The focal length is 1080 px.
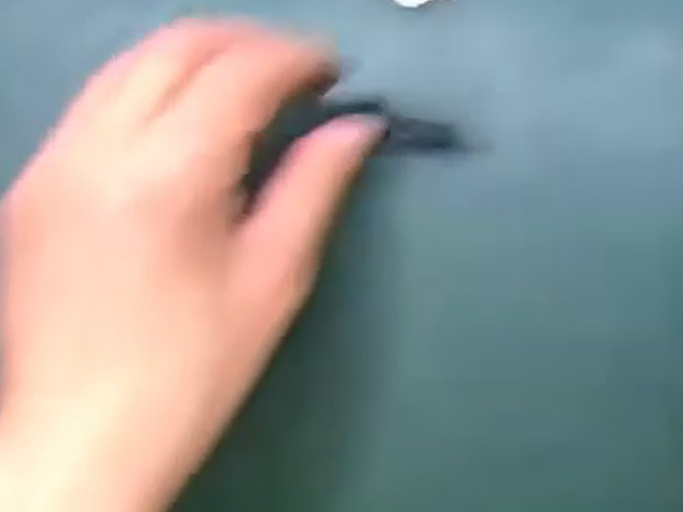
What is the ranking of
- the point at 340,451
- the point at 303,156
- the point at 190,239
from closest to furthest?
the point at 190,239, the point at 303,156, the point at 340,451

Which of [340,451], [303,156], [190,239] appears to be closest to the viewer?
[190,239]

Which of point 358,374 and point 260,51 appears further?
point 358,374

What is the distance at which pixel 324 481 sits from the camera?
344 millimetres

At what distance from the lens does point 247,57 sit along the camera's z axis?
0.937 ft

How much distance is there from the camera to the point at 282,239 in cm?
29.4

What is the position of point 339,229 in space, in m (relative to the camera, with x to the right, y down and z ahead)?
(0.000, -0.009, 0.345)

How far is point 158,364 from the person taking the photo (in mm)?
274

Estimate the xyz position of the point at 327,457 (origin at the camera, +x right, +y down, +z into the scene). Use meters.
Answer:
(-0.004, 0.064, 0.345)

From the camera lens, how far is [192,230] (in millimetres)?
272

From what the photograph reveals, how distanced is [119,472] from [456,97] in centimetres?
16.0

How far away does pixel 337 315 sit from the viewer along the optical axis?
346 mm

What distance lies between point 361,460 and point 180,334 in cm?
10.1

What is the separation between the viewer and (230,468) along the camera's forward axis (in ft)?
1.081

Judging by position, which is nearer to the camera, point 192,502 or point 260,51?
point 260,51

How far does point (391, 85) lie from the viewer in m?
0.349

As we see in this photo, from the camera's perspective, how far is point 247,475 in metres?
0.332

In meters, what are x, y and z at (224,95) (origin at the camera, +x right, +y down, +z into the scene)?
(-0.029, -0.041, 0.280)

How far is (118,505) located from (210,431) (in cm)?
2.8

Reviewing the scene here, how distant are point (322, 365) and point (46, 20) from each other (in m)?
0.151

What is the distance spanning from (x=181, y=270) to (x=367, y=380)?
100 mm

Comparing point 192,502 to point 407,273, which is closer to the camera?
point 192,502

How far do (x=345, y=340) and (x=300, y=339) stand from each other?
0.015m
